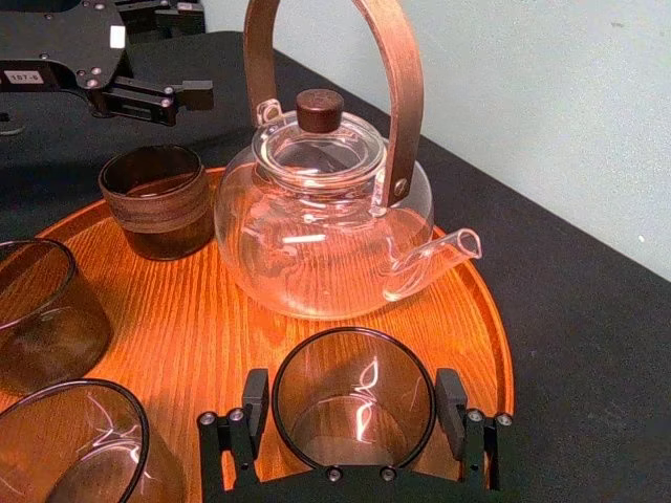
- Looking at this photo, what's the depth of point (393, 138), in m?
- ~0.188 meters.
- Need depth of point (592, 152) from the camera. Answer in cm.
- ~31.8 centimeters.
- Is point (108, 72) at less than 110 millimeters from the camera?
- No.
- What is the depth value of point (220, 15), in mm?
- ~805 millimeters.
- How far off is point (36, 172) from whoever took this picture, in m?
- ~0.392 meters.
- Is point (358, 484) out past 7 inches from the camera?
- No.
